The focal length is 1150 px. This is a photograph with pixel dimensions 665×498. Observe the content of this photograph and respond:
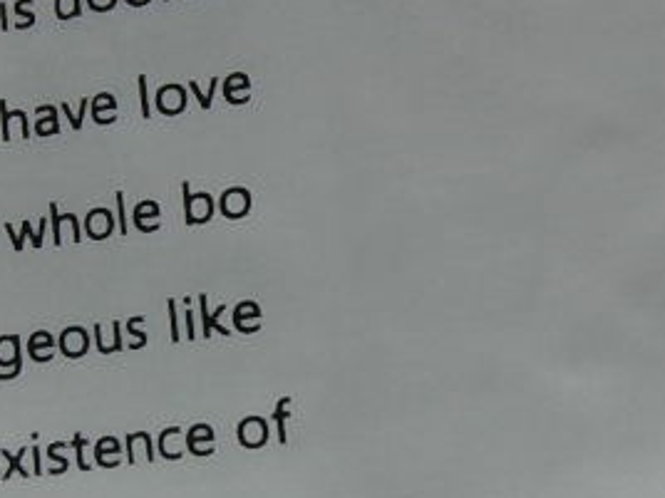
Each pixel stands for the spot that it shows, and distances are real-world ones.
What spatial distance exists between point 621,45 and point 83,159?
10.8 cm

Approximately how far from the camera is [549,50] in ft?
0.713

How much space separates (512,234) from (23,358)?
0.329 feet

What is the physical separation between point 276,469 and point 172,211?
0.055 meters

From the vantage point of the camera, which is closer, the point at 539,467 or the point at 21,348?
the point at 539,467

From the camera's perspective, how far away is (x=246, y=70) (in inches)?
9.09

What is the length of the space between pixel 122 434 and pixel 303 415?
0.037m

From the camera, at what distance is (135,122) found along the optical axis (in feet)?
0.771

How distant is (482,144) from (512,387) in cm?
4.7

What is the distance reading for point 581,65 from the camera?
0.707 ft

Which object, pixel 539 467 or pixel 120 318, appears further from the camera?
pixel 120 318

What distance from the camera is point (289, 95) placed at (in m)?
0.228

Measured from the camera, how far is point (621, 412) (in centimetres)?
20.7

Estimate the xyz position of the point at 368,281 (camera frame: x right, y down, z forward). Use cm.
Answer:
(0.7, 0.6, 22.1)

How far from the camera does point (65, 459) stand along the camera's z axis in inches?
9.14

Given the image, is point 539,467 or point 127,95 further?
point 127,95

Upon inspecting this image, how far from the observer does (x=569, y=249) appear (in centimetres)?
21.3

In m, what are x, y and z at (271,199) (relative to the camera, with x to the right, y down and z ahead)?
(-0.012, -0.010, 0.227)

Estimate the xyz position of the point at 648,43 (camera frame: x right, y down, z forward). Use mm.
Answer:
(59, -39, 213)

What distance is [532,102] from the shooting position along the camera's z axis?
8.55 inches

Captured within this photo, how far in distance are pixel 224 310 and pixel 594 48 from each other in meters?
0.087
